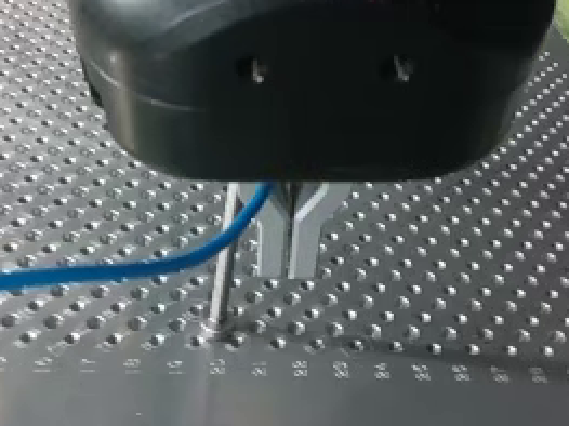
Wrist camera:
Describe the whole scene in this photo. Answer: A black gripper body with two grey fingers hangs over a metal plate covered in a grid of holes. A thin metal post stands on the plate near the fingers, and a blue cable comes in from the left. A row of numbers is marked along the plate's near edge.
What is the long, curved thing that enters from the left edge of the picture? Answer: A blue cable
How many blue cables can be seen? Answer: One
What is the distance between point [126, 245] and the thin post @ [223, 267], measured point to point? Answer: About 8.7 cm.
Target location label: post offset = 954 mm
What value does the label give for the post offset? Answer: The label gives a post offset of 954 mm.
